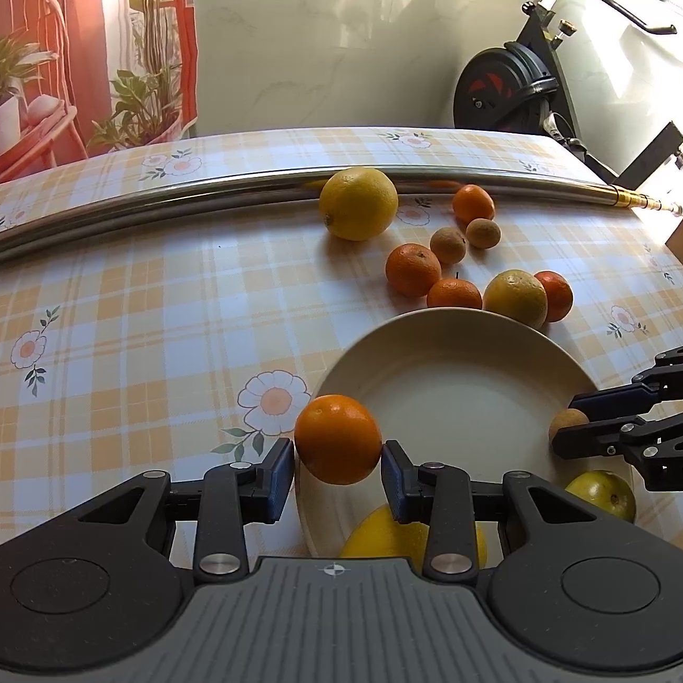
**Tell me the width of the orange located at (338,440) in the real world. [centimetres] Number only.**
3.5

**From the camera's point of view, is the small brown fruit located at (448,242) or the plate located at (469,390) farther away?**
small brown fruit

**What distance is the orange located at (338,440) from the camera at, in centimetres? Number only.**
13.9

